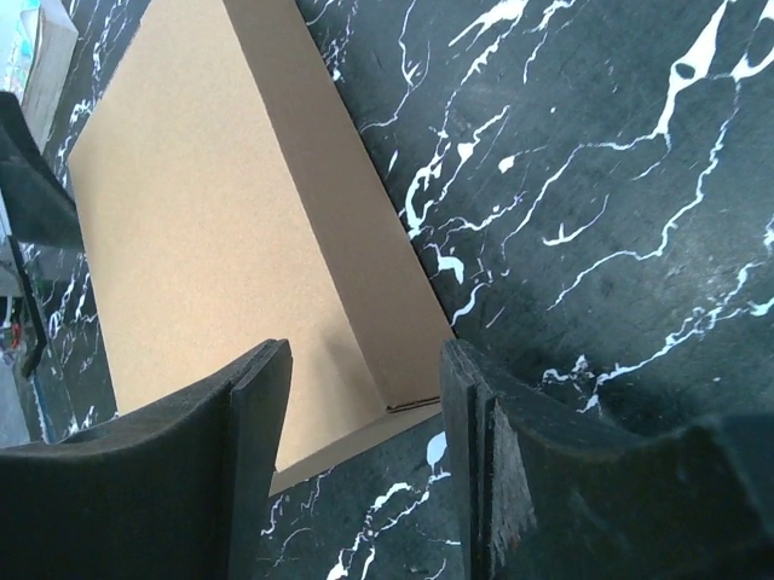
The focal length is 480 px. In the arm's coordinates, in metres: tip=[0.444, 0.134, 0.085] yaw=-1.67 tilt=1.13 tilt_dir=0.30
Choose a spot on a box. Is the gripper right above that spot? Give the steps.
Box: pixel (240, 224)
Going straight down, the gripper lands at: (407, 347)
Gap right in the picture ≈ -0.070 m
Gap up in the picture ≈ 0.051 m
Picture right, in the arm's axes = (cos(yaw), sin(yaw)) = (cos(-1.67), sin(-1.67)) = (-0.099, -0.995)
Picture up, in the arm's axes = (-sin(yaw), cos(yaw)) = (0.995, -0.099)
Move = gap right × picture right + gap up × picture up = -0.070 × (-0.099, -0.995) + 0.051 × (0.995, -0.099) = (0.058, 0.065) m
Goal = tip + move = (0.444, 0.134) + (0.058, 0.065) = (0.502, 0.199) m
Distance to move = √(0.058² + 0.065²) = 0.087 m
Lined up (within 0.02 m)? 0.087 ≥ 0.02, so no
